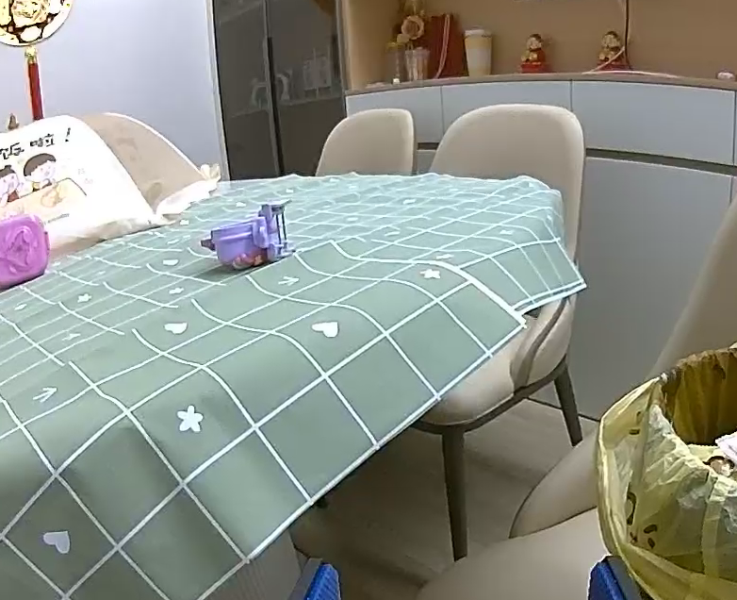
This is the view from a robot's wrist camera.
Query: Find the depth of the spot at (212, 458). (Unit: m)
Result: Its depth is about 0.273 m.
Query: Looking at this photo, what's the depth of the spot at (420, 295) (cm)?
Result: The camera is 37.6 cm from the spot at (420, 295).
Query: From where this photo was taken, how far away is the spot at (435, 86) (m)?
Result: The spot at (435, 86) sits about 1.641 m away.
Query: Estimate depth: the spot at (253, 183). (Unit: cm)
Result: Its depth is about 113.3 cm.
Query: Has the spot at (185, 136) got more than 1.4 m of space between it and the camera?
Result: yes
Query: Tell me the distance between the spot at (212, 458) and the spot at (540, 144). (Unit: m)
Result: That's roughly 1.051 m.
